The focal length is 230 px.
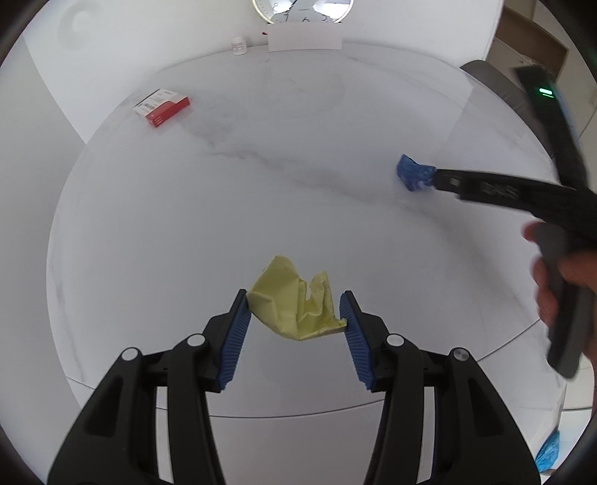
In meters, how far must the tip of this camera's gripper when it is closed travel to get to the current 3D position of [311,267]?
0.076

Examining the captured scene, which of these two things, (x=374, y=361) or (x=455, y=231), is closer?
(x=374, y=361)

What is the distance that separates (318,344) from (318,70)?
478mm

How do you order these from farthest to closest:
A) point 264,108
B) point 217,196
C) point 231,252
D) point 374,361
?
1. point 264,108
2. point 217,196
3. point 231,252
4. point 374,361

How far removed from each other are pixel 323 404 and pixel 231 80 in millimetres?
528

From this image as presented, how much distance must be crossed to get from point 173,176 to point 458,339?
1.225ft

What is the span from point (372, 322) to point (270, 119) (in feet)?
0.997

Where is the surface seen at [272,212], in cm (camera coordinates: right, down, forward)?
(-2.3, -3.1, 22.9)

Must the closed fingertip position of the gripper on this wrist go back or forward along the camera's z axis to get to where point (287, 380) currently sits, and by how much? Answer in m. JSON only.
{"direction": "forward", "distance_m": 0.034}

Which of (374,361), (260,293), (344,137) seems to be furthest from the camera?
(344,137)

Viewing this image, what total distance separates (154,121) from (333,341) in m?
0.425

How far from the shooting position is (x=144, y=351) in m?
0.171

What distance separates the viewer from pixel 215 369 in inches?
2.59

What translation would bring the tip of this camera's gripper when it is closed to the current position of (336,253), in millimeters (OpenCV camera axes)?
(38, -26, 79)

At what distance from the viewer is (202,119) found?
308mm

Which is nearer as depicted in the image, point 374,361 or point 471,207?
point 374,361

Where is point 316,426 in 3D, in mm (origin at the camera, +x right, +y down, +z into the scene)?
(18, 152, 145)

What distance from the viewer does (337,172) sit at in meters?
0.249

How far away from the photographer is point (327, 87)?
33.6 cm

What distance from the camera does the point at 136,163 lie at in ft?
0.910

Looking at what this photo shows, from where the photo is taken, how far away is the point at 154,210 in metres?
0.237

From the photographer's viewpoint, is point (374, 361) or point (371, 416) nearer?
point (374, 361)

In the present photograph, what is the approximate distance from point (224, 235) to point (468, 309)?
0.262 meters

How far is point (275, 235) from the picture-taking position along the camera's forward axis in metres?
0.219

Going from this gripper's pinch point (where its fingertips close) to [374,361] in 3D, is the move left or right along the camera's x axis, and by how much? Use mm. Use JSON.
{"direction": "right", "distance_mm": 28}

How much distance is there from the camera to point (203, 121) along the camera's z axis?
0.305 metres

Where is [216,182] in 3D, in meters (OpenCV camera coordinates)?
(-0.091, -0.069, 0.248)
